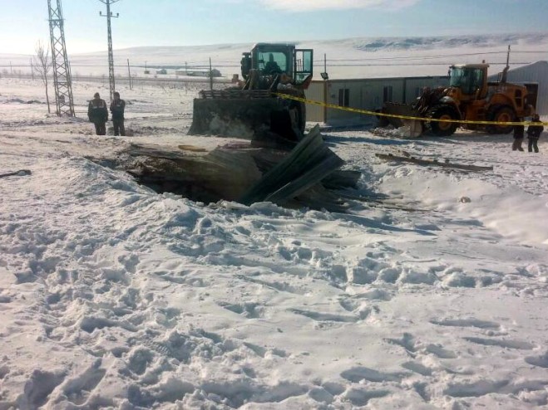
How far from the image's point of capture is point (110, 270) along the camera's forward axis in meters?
4.80

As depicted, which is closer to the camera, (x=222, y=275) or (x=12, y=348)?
(x=12, y=348)

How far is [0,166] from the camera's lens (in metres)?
7.83

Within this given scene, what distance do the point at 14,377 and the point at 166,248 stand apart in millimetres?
2366

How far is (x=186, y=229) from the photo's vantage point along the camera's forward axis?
19.2 feet

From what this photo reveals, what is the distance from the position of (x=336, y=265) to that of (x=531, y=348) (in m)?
2.05

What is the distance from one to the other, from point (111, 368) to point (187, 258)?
195cm

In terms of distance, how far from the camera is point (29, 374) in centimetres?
314

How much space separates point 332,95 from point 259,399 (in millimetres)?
22668

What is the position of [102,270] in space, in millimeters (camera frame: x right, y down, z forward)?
(-1538, 593, 4798)

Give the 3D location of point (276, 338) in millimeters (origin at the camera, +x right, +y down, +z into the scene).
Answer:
(18, 974, 3875)

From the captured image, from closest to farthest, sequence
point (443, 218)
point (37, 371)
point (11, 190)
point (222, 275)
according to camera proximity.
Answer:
point (37, 371)
point (222, 275)
point (11, 190)
point (443, 218)

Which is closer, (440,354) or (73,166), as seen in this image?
(440,354)

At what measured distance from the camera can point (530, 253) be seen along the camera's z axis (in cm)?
627

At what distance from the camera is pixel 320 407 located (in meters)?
3.10

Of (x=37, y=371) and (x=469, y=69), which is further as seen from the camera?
(x=469, y=69)

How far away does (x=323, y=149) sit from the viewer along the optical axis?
879cm

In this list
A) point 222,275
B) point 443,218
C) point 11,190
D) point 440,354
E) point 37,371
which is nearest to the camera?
point 37,371

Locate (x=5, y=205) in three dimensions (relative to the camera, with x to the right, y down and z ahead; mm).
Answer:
(-3063, 5, 6115)

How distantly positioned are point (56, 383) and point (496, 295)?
3745 millimetres

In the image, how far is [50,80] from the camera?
238ft

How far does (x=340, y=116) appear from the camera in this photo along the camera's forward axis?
24.7m

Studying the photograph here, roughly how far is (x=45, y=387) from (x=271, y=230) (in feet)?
12.2
